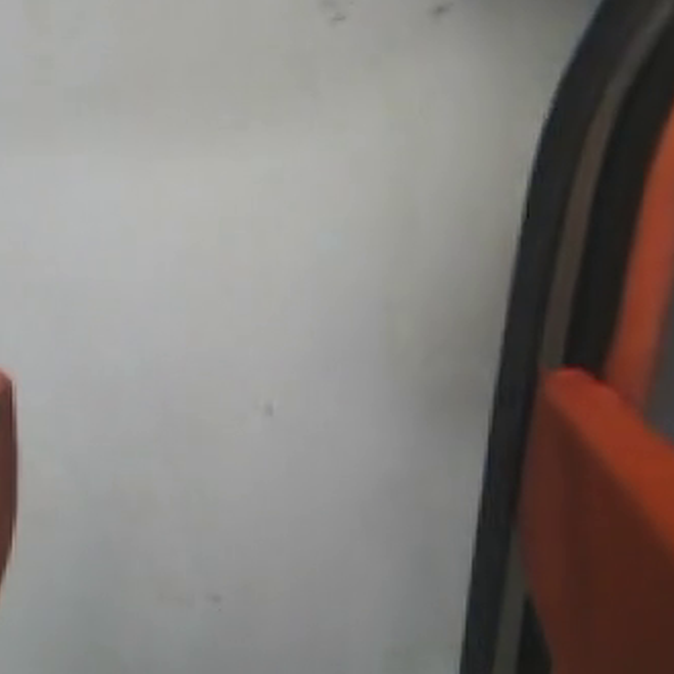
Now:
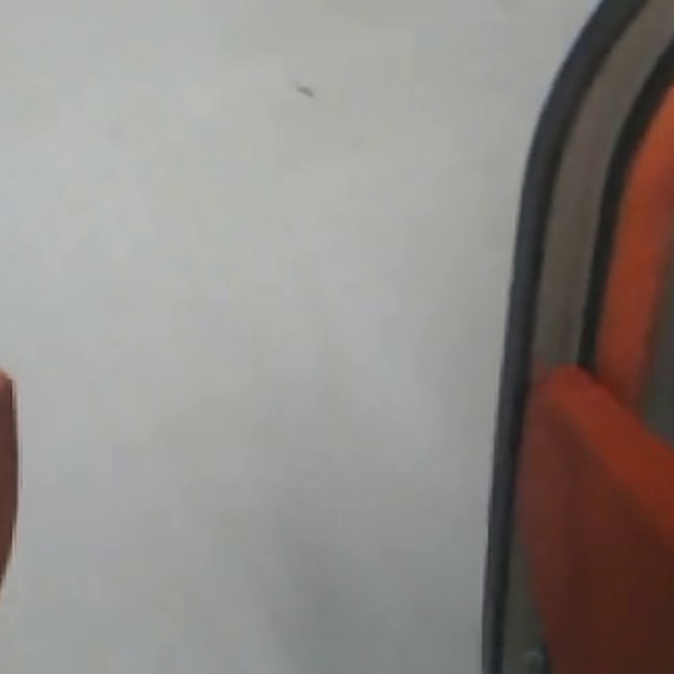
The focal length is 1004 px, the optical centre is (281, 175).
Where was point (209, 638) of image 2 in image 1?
out of view
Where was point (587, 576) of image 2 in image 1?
on the gripper
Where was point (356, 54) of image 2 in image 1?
out of view
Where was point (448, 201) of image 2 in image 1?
out of view
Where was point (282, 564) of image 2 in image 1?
out of view
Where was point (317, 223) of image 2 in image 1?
out of view
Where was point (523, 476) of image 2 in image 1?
on the gripper
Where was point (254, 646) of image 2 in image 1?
out of view
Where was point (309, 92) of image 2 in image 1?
out of view
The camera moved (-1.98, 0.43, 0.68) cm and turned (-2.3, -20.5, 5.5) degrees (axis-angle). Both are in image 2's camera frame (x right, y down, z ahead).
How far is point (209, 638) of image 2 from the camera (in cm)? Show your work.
Match in image 1: out of view, so can't triangulate
Estimated depth ≈ 26.2 cm
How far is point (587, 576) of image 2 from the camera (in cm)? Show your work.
Match in image 1: it moves with the camera, so can't triangulate
Estimated depth ≈ 9.6 cm
